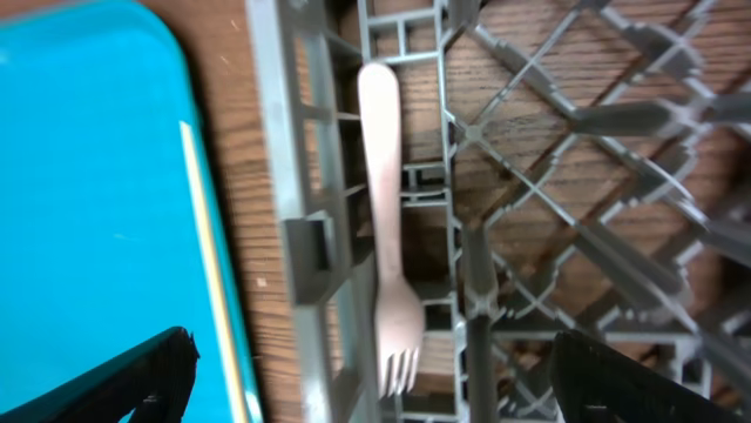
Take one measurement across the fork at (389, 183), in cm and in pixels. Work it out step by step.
Real span ≈ 15.4 cm
Endpoints: (381, 65), (404, 391)
Span in pixels = √((404 - 381)² + (391 - 65)²) = 327 px
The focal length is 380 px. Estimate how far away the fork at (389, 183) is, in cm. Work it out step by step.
Depth = focal length × real span / span in pixels = 380 × 15.4 / 327 = 17.9 cm
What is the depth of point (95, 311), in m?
0.282
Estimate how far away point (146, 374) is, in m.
0.075
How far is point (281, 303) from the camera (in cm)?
24.5
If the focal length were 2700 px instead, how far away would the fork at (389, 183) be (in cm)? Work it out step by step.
Depth = focal length × real span / span in pixels = 2700 × 15.4 / 327 = 127.2 cm
